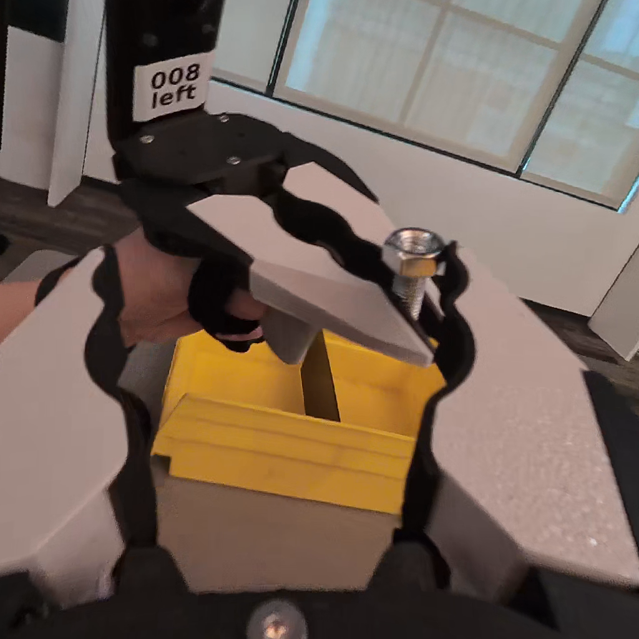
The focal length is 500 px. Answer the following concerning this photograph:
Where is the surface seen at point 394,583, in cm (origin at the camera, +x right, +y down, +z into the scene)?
(0.8, 2.9, 6.0)

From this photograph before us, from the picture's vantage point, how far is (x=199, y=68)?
8.31 inches

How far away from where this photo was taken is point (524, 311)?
10.5 cm

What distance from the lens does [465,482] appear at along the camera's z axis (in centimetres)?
7.2

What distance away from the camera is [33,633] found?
0.167ft

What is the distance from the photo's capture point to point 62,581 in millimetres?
65

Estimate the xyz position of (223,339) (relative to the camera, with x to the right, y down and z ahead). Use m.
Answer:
(-0.052, 0.009, 0.263)

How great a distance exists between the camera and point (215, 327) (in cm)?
20.1

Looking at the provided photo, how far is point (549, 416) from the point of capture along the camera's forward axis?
0.272ft

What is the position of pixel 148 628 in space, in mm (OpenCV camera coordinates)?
(-17, 31, 52)

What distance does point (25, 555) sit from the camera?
0.199ft

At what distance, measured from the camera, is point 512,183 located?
9.847 ft
